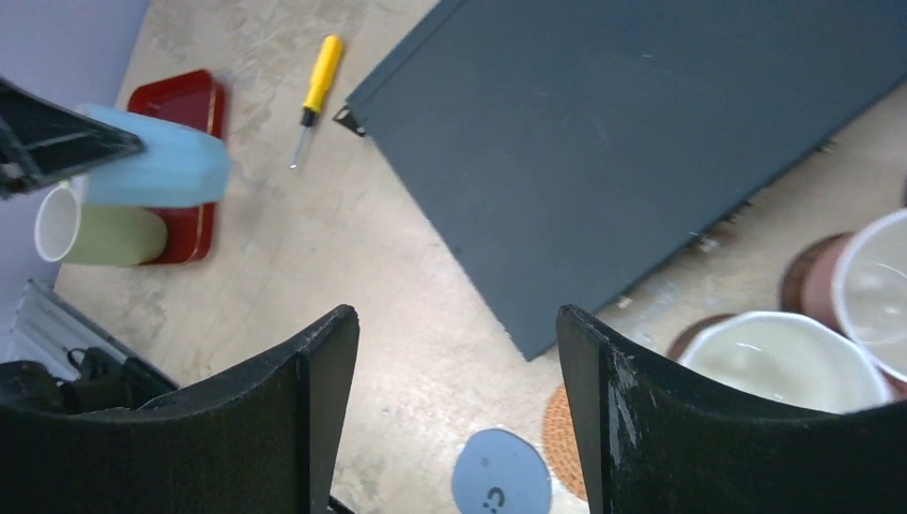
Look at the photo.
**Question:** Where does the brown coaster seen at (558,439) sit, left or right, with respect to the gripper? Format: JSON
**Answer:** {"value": "right"}

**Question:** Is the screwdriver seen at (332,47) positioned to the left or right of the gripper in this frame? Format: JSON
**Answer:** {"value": "left"}

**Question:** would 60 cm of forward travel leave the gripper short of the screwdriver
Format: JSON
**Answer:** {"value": false}

